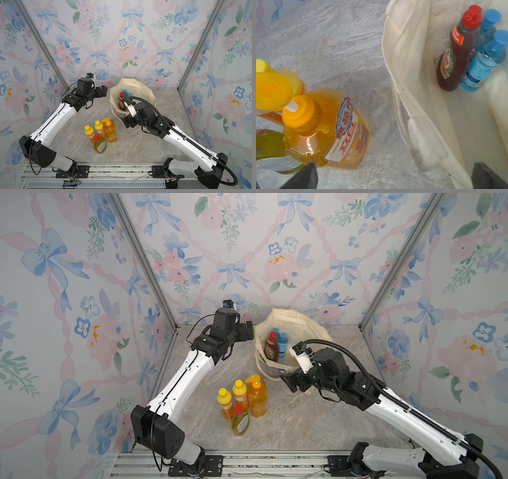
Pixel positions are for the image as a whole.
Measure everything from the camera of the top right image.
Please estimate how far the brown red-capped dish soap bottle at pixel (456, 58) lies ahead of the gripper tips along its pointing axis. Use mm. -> Looking down the gripper's axis, the fingertips are behind the brown red-capped dish soap bottle at pixel (456, 58) by 246 mm.
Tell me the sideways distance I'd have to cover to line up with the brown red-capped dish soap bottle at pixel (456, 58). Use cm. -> The lateral move that lines the hand up with the brown red-capped dish soap bottle at pixel (456, 58) is 11.1 cm right.
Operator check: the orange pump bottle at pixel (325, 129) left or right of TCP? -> Relative to the end effector, the orange pump bottle at pixel (325, 129) falls on the left.
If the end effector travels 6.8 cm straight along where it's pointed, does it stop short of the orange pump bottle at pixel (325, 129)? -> yes
